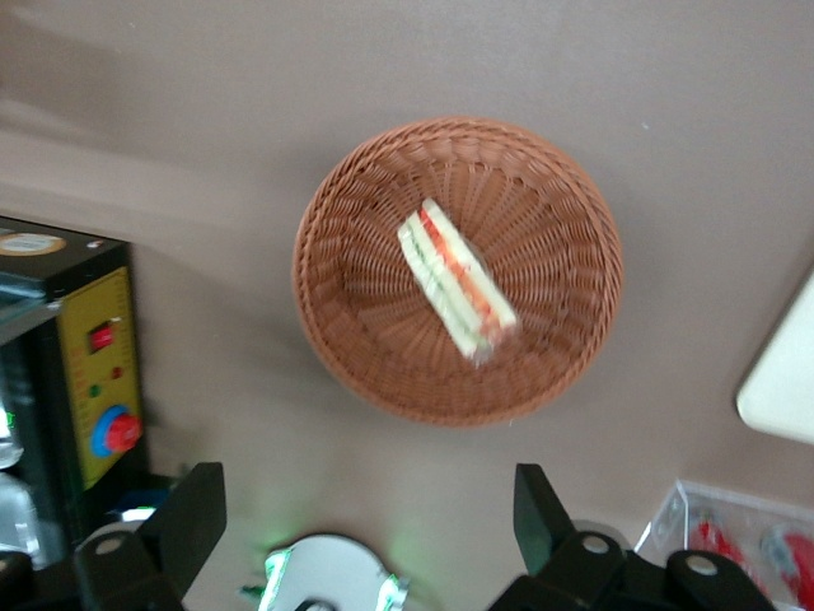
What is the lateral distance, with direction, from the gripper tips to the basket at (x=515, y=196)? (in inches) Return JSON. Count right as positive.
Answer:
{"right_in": 4.3}
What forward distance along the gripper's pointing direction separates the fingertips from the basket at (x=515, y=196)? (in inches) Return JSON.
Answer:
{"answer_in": 11.9}
